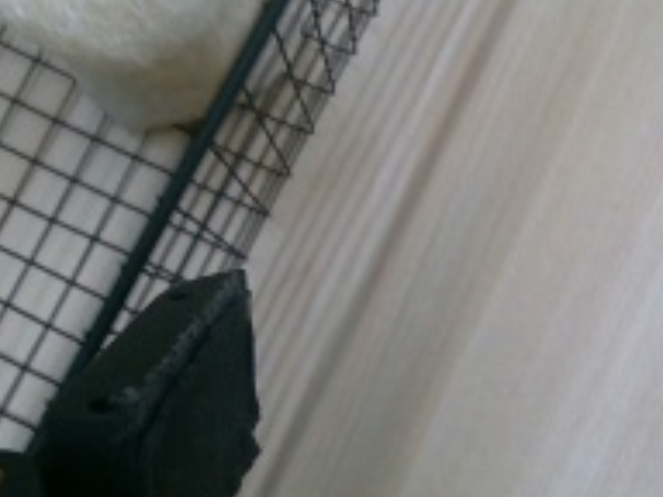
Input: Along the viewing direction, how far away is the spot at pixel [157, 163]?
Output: 21.9 centimeters
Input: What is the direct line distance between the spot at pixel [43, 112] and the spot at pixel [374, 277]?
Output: 10.5 centimeters
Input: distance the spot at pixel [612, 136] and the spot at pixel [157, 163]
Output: 13.0 centimeters
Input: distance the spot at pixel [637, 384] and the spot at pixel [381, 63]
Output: 11.7 centimeters
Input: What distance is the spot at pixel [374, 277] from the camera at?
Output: 20.9 centimeters
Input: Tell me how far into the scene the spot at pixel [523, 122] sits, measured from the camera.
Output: 21.2 centimeters
